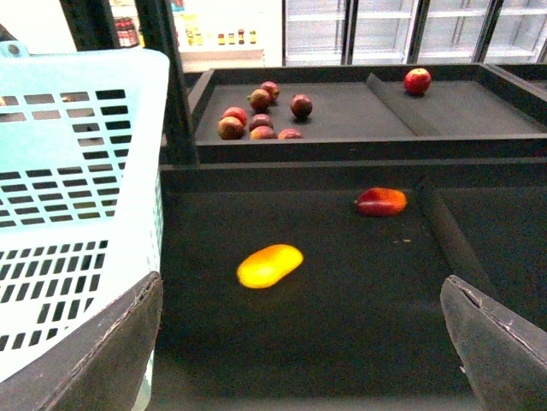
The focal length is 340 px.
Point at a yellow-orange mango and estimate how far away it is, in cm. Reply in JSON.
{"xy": [269, 265], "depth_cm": 57.4}
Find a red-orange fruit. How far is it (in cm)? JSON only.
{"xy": [382, 201], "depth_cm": 72.6}
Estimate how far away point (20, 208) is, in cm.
36.7
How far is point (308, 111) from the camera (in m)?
1.150
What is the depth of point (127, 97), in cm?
31.1
